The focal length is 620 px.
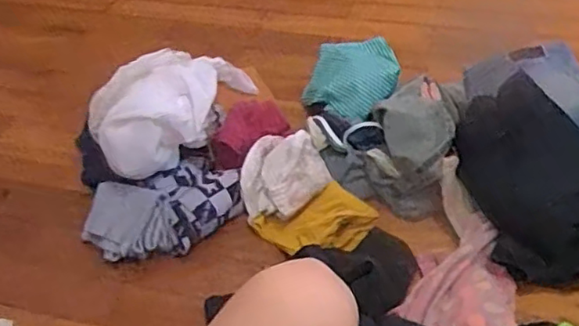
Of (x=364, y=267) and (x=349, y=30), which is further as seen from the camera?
(x=349, y=30)

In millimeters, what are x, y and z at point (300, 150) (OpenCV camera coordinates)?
(20, -21, 1096)

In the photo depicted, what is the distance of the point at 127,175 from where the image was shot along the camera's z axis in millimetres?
1115

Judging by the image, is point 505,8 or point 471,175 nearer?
point 471,175

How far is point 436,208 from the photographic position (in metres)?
1.079

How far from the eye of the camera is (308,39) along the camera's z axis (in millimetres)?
1579

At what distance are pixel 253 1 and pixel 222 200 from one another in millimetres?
805

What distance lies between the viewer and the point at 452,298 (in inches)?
35.93

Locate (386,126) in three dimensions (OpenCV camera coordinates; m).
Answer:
(0.167, -0.063, 1.072)

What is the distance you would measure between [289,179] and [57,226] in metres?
0.438

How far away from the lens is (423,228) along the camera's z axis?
109.1 centimetres

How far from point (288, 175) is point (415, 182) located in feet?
0.729

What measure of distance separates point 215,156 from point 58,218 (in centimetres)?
31.1

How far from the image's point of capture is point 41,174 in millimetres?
1257

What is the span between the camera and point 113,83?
3.618 ft

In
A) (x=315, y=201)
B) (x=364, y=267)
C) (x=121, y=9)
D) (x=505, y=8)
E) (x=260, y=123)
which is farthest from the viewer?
(x=121, y=9)

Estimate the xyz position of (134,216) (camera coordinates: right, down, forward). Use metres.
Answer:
(-0.271, 0.094, 1.088)

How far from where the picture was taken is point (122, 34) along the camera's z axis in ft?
5.651

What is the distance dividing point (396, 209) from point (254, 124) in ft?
1.004

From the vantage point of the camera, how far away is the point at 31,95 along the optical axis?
1442 millimetres

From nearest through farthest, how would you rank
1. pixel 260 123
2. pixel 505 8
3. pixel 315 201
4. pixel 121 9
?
1. pixel 315 201
2. pixel 260 123
3. pixel 505 8
4. pixel 121 9

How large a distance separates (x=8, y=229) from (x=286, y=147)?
54.5cm

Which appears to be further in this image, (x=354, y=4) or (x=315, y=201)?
(x=354, y=4)
